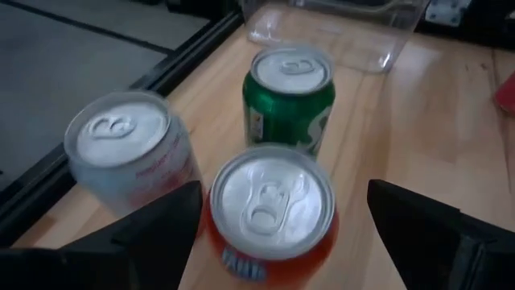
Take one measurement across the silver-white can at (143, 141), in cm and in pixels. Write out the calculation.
True size ≈ 6.0 cm
Opposite edges: (73, 174), (182, 124)
Size in pixels = √((182 - 73)² + (174 - 124)²) = 120 px
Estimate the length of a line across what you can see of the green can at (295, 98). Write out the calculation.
True size ≈ 5.9 cm
Opposite edges: (243, 90), (331, 104)
Size in pixels = √((331 - 243)² + (104 - 90)²) = 89 px
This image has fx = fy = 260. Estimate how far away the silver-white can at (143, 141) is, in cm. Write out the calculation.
Distance = focal length × true size / size in pixels = 260 × 6.0 / 120 = 13.0 cm
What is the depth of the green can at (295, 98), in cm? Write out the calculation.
Distance = focal length × true size / size in pixels = 260 × 5.9 / 89 = 17.2 cm
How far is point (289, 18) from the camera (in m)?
0.460
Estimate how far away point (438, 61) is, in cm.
38.4
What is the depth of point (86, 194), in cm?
24.9
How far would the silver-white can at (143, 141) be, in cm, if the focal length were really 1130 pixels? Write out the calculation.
Distance = focal length × true size / size in pixels = 1130 × 6.0 / 120 = 56.5 cm
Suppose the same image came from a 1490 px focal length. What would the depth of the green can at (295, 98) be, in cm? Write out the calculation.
Distance = focal length × true size / size in pixels = 1490 × 5.9 / 89 = 98.8 cm
